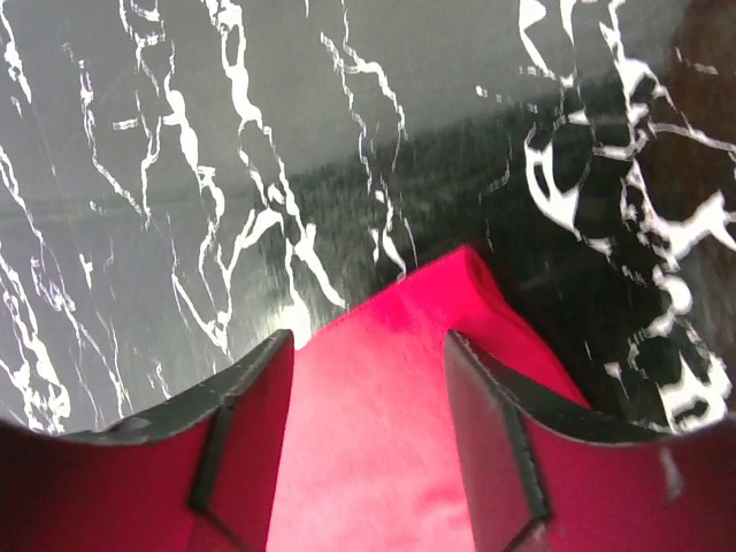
Seen from the camera, pixel <155, 73> lies at a depth of 18.2 centimeters.
The range from the camera to pixel <458, 301> is 13.9 centimeters.
For pixel <136, 154> versus pixel <603, 369>, the deeper object is pixel <136, 154>.
As far as I can tell, pixel <373, 85> is 14.6 centimeters from the camera.
Pixel <669, 352> is at a depth of 12.8 centimeters.
From the lens, pixel <201, 439> is about 7.0 centimeters away.
